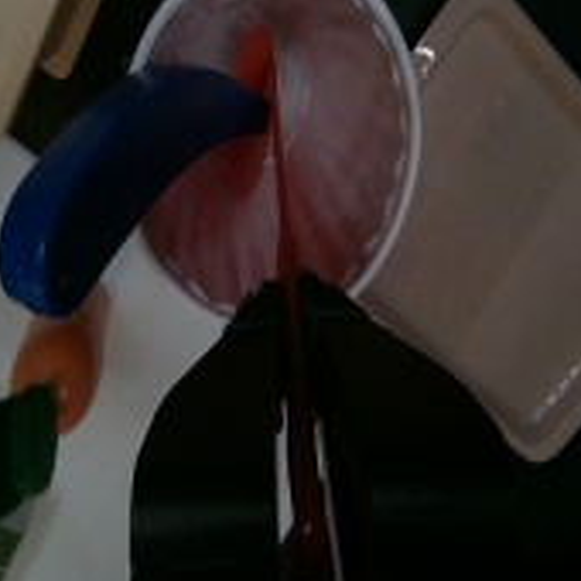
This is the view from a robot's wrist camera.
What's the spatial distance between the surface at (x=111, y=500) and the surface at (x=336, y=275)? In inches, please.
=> 8.2 inches.
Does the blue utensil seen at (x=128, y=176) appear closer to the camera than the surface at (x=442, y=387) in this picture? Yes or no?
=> No.
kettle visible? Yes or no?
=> No.
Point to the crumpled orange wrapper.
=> I can't tell, because I don't see any crumpled orange wrapper.
